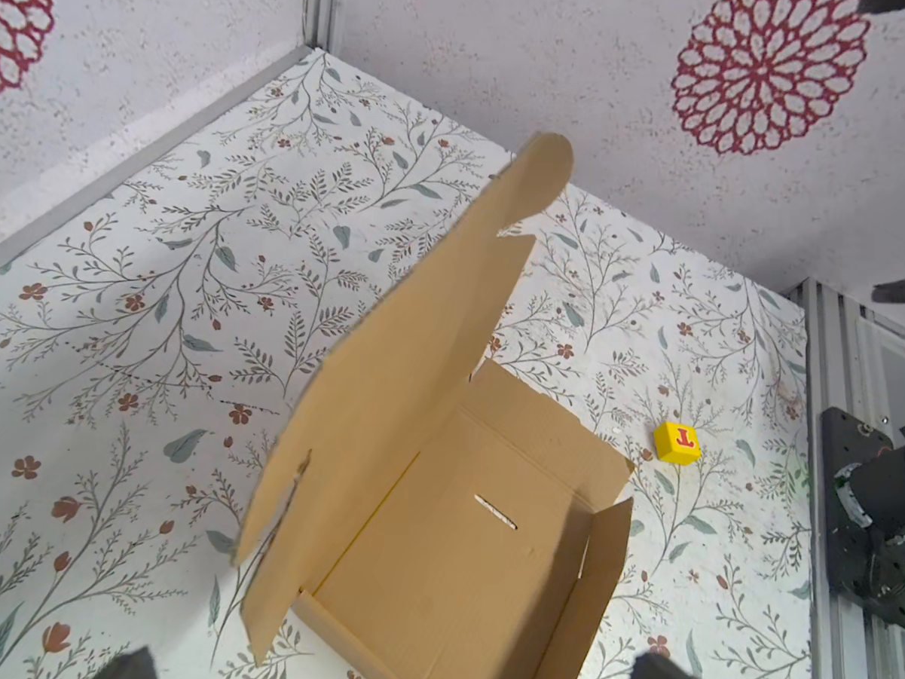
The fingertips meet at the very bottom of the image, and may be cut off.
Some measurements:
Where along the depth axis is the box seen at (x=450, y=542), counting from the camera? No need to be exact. 369 mm.
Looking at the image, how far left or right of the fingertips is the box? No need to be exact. Right: 38 mm.
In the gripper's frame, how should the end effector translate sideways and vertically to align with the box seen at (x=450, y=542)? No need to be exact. Right: 38 mm / down: 170 mm.
